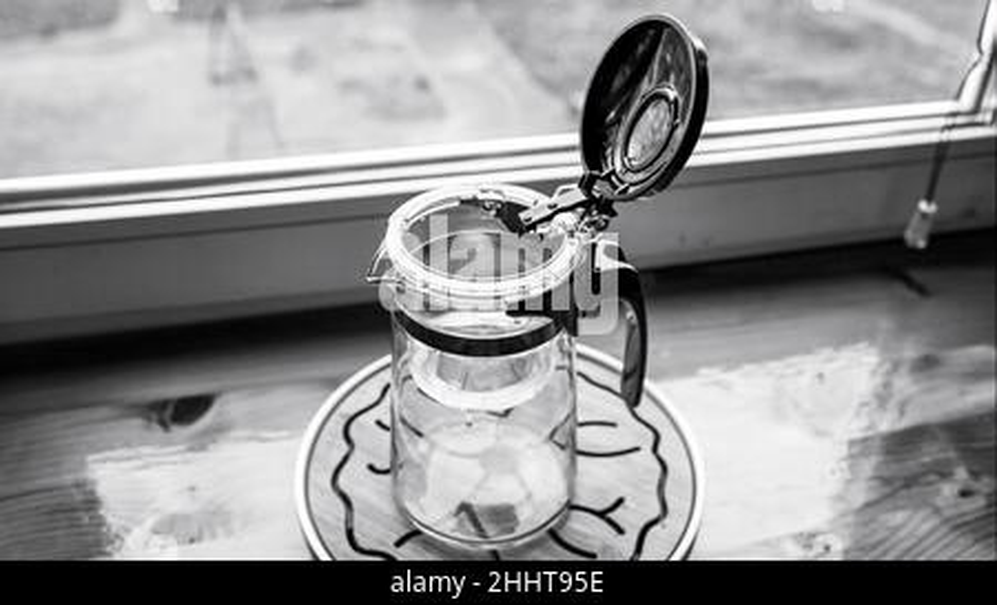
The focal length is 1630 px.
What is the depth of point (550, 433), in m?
0.71
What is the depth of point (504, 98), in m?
0.83
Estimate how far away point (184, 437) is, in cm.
73.1
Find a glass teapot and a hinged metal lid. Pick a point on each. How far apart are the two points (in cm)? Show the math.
Glass teapot: at (528, 304), depth ≈ 60.3 cm
Hinged metal lid: at (643, 109), depth ≈ 59.9 cm
Offset in the image plane ≈ 8.3 cm
Depth offset = 60.3 − 59.9 = 0.4 cm
Straight-line distance = √(offset in the image plane² + depth offset²) = √(8.3² + 0.4²) = 8.3 cm
